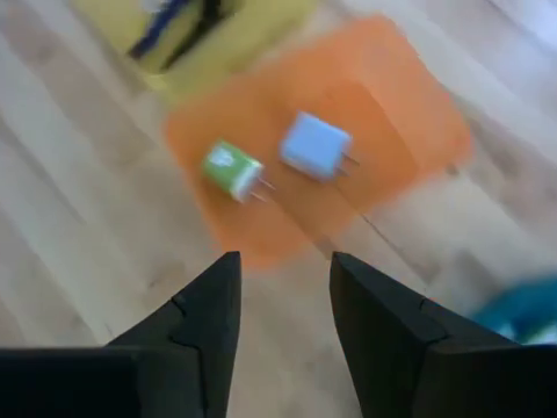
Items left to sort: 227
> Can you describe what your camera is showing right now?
Two black gripper fingers point toward a wooden surface with an orange mat holding a green-and-white plug and a pale blue one, with a yellow item behind and something teal to the right.
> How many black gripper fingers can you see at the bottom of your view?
Two
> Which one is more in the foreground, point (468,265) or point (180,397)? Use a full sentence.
Looking at point (468,265) and point (180,397), what sits nearer the lens is point (180,397).
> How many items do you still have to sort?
227 items
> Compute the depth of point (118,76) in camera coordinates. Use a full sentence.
From where the picture was taken, point (118,76) is about 33.7 cm away.
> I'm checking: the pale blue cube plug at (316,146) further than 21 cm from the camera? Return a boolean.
True
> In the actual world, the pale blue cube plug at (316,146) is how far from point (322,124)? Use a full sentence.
Going straight from the pale blue cube plug at (316,146) to point (322,124) covers 1.9 cm.
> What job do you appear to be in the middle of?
Probably picking up or sorting small plugs
